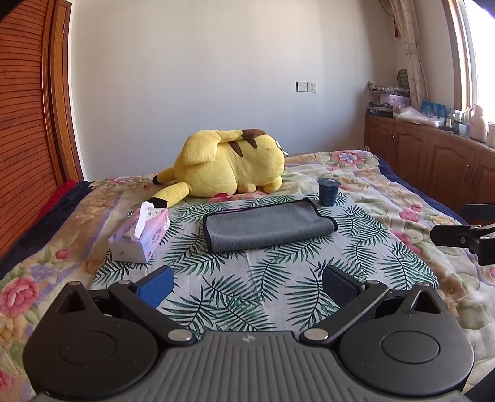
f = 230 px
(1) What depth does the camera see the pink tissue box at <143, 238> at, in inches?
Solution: 16.5 inches
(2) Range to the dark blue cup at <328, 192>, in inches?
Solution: 24.2 inches
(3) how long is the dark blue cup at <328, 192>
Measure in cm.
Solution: 8.0 centimeters
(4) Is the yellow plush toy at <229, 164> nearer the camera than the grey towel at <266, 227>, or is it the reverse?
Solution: the grey towel
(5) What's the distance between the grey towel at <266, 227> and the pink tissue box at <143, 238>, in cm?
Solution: 27.0 centimeters
